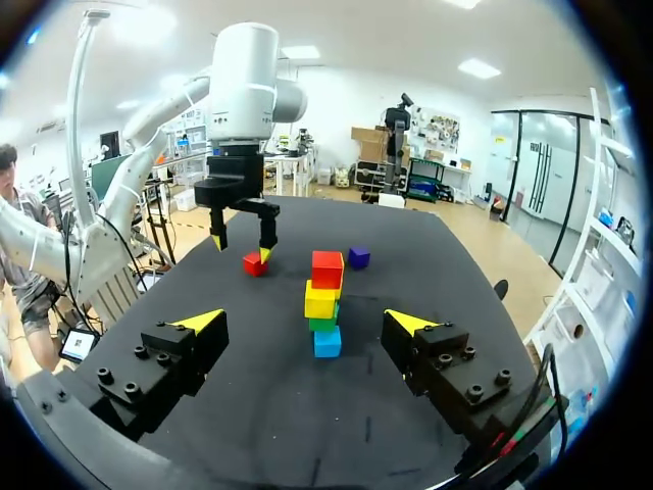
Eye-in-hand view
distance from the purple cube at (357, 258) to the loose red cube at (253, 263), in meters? 0.192
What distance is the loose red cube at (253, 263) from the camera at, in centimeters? 36.1
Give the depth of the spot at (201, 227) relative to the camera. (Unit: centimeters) 235.6
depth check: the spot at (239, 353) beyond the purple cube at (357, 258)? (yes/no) no
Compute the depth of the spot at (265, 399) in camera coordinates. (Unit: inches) 7.1
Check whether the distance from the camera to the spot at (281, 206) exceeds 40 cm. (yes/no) yes
